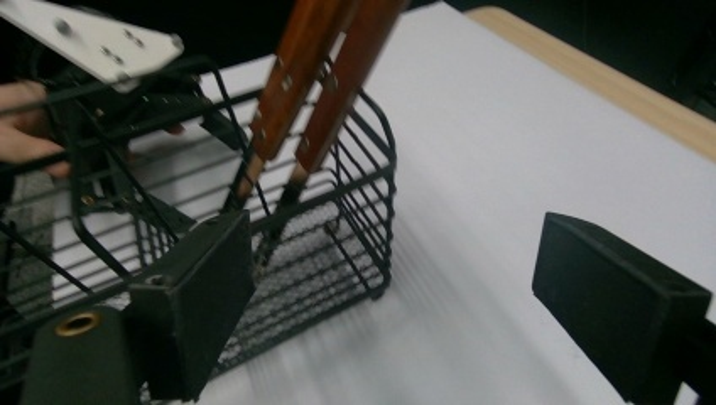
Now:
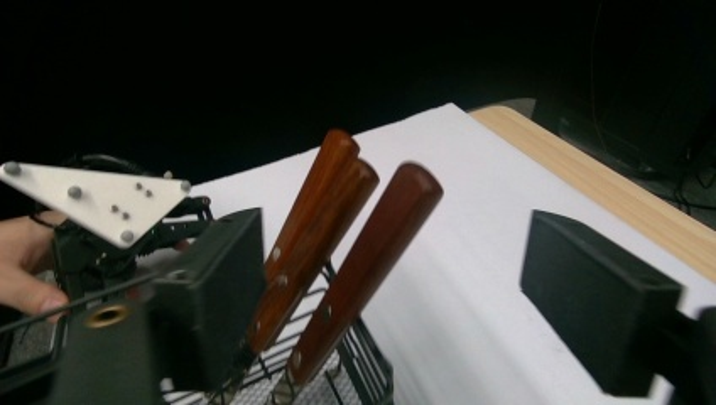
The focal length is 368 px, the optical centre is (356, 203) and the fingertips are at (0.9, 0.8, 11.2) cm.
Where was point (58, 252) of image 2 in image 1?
[52, 110]
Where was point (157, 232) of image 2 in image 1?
[151, 101]
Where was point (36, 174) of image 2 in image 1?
[18, 4]
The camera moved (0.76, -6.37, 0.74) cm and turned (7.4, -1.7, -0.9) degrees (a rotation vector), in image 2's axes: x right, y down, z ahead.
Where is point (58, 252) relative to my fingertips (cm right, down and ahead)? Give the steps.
In image 1: (52, 110)
Lens distortion: small
With the camera's turn undone = (52, 110) rotated by (-7.4, 1.7, 0.9) degrees = (78, 156)
Disparity in y = 156 − 252 = -96 px
Pixels from centre = 156 − 203 = -47 px
Depth = (focal length × move down − pixels from centre × move ahead) / disparity = (368 × (-6.37) − (-47) × 0.74) / (-96) = (-2344.16 − (-34.78)) / (-96) = -2309.38 / (-96) = 24.1 cm
Right of the camera ≈ -19.8 cm
Down from the camera ≈ 3.2 cm
Offset = (right, down, depth) − fingertips = (-19.8, 3.2, 24.1) − (0.9, 0.8, 11.2) = (-20.7, 2.4, 12.9) cm
Between the fingers? no
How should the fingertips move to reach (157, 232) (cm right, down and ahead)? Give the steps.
In image 1: (151, 101)
Lens distortion: small
With the camera's turn undone = (151, 101) rotated by (-7.4, 1.7, 0.9) degrees = (172, 149)
Disparity in y = 149 − 232 = -83 px
Pixels from centre = 149 − 203 = -54 px
Depth = (focal length × move down − pixels from centre × move ahead) / disparity = (368 × (-6.37) − (-54) × 0.74) / (-83) = (-2344.16 − (-39.96)) / (-83) = -2304.2 / (-83) = 27.8 cm
Right of the camera = (x − centre x) × depth / focal length = (157 − 356) × 27.8 / 368 = -15.0 cm
Down from the camera = (y − centre y) × depth / focal length = (232 − 203) × 27.8 / 368 = 2.2 cm
Offset = (right, down, depth) − fingertips = (-15.0, 2.2, 27.8) − (0.9, 0.8, 11.2) = (-15.9, 1.4, 16.6) cm
Between the fingers? no
